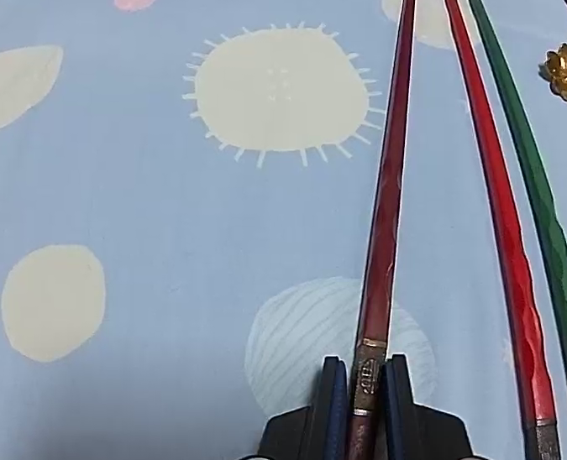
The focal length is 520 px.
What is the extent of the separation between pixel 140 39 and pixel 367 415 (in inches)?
6.07

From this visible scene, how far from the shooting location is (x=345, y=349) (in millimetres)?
128

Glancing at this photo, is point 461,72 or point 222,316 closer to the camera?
point 222,316

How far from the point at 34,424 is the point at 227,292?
63 millimetres

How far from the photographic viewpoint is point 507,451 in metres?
0.11

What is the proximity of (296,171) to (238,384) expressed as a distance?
6.6 cm

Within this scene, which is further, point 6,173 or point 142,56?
point 142,56

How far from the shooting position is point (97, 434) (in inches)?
4.48

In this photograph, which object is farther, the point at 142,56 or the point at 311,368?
the point at 142,56

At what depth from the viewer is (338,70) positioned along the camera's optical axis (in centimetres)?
17.9

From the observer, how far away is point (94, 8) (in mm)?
193

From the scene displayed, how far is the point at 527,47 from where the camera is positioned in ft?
0.65

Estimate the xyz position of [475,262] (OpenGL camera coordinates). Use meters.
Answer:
(0.055, -0.009, -0.142)

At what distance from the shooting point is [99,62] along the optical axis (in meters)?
0.18

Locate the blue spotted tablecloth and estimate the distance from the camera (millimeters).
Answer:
(95, 164), 154 millimeters

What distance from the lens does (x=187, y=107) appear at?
167 millimetres

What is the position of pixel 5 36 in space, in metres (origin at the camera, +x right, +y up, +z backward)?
(-0.119, 0.079, -0.184)

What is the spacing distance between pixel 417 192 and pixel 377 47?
0.07m
